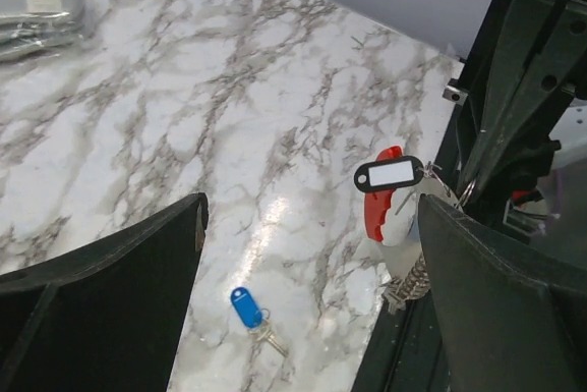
Q: If we keep only the pixel columns to the left of the dark white-faced tag near [403, 171]'s center, is the silver key near [262, 332]'s center kept?
A: yes
Q: To focus on the silver key near [262, 332] instead of the dark white-faced tag near [403, 171], should a photographer set the lens nearer or farther?
A: farther
Q: If this were one lens of a stereo pair, which would show the smaller disparity between left and right images: the dark white-faced tag near [403, 171] or the silver key near [262, 332]?
A: the silver key
Q: Splitting the image with a vertical line between the dark white-faced tag near [403, 171] and the silver key near [262, 332], is the silver key near [262, 332] in the right or left part?
A: left
Q: Sweeping upward from the bottom border of the picture, would the silver key near [262, 332] be reached after the dark white-faced tag near [403, 171]?
A: no
